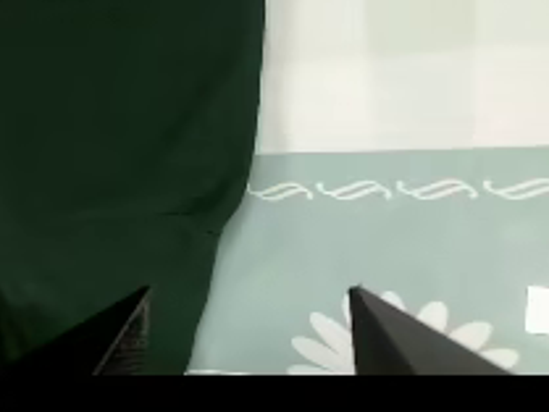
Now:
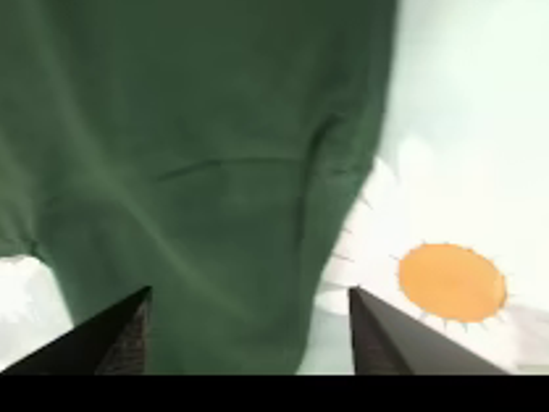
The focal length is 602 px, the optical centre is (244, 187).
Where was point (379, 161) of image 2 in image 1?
hidden
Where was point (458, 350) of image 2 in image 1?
on the gripper
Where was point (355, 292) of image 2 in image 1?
on the gripper
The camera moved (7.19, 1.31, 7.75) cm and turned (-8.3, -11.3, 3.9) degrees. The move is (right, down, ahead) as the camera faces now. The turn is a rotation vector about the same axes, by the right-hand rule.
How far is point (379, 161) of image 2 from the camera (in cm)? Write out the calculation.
In image 1: hidden, so can't triangulate
Estimated depth ≈ 21.3 cm
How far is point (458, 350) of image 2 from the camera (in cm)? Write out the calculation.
In image 1: it moves with the camera, so can't triangulate
Estimated depth ≈ 14.4 cm
